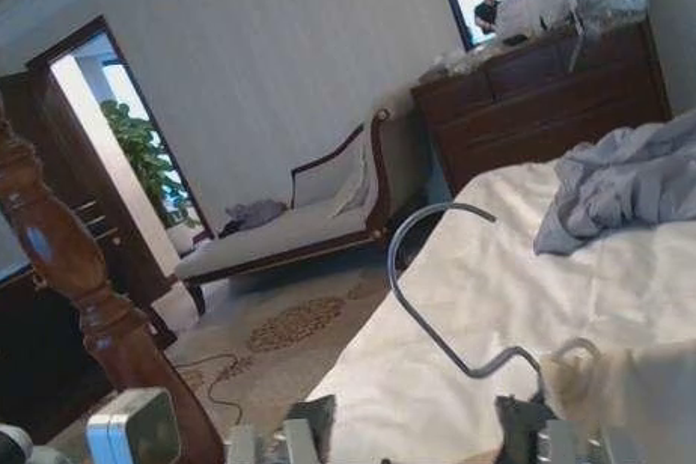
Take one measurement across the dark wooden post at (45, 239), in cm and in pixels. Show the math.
Actual span ≈ 8.0 cm
Edge pixels: (26, 253), (77, 218)
Span in the image = √((77 - 26)² + (253 - 218)²) = 62 px
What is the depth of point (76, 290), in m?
0.785
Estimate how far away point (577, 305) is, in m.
0.803
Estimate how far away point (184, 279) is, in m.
3.911
